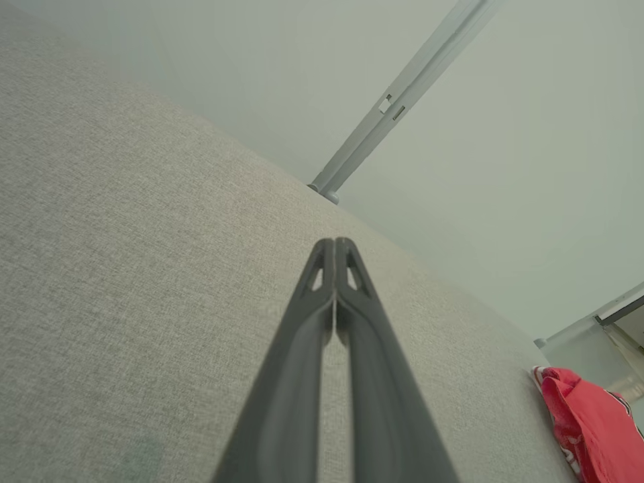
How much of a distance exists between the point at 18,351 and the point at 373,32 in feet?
2.20

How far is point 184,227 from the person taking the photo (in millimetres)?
251

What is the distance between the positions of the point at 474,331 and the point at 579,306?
2.839ft

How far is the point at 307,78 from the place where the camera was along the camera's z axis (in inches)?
25.25

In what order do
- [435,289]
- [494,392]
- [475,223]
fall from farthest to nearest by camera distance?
[475,223] > [435,289] > [494,392]

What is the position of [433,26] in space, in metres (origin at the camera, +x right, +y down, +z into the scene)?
(0.208, -0.400, 0.586)

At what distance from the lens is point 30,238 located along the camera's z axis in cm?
17.9

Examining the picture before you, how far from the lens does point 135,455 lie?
0.15 metres

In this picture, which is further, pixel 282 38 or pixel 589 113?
pixel 589 113

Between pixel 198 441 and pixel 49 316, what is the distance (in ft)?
0.32

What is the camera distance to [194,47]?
60.6cm

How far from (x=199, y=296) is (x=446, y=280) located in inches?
17.09

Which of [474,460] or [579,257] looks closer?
[474,460]

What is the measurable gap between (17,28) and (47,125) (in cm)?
16.5

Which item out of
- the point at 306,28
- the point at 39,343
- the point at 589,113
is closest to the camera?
the point at 39,343

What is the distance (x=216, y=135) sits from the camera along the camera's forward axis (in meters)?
0.40

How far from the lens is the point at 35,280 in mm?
169

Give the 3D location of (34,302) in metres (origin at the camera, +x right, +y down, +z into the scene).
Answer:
(-0.145, 0.031, 0.162)

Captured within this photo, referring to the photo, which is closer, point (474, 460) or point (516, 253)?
point (474, 460)

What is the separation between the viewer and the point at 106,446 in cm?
14.8

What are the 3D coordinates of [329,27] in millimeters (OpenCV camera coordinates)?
(14, -397, 587)

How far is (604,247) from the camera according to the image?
35.49 inches

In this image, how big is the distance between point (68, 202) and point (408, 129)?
66.1 cm
